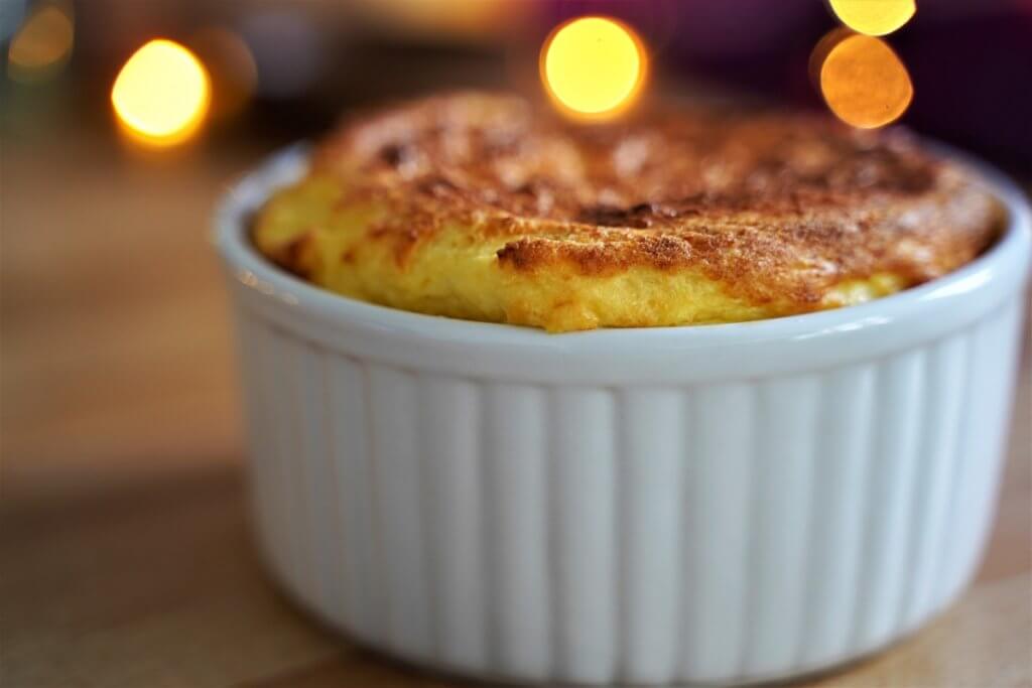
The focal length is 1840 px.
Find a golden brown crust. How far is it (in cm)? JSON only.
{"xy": [657, 197], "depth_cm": 21.9}
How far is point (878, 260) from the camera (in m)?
0.201
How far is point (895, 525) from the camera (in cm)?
20.6
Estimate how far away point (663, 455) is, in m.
0.197
